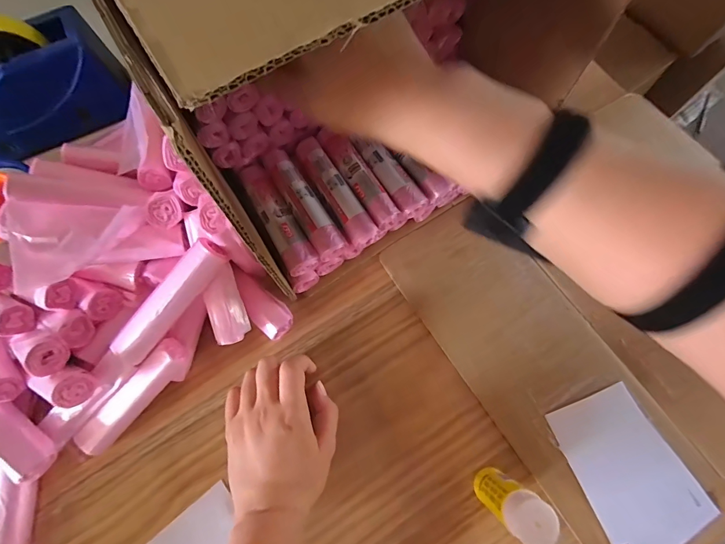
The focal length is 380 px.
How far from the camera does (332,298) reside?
15.68 inches

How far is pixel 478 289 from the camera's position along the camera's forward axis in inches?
14.63

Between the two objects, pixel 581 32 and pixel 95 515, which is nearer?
pixel 581 32

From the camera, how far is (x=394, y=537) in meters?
0.34

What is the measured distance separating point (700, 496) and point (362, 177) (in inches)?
15.58

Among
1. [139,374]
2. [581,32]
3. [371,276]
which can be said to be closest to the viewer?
[581,32]

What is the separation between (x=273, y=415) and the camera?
317mm

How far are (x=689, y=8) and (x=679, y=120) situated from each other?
14.71 inches

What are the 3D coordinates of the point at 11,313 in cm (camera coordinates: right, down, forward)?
(-28.9, 3.4, 31.7)

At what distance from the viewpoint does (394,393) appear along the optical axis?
0.36m

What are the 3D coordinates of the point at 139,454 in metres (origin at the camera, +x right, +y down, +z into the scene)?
(-0.206, 0.169, 0.355)

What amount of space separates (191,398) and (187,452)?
0.05m

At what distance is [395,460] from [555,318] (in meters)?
0.20

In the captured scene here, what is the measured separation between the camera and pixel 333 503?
335mm

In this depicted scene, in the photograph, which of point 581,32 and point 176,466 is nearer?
point 581,32

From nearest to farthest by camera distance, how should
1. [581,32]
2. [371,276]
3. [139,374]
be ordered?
[581,32], [139,374], [371,276]

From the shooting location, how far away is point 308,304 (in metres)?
0.40

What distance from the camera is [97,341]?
0.33 meters

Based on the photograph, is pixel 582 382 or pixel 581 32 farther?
pixel 582 382

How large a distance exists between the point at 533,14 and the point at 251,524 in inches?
18.17

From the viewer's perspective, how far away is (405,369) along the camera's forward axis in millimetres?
370

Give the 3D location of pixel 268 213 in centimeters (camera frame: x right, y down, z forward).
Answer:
(-8.8, -5.5, 36.0)

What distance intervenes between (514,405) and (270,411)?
216 mm
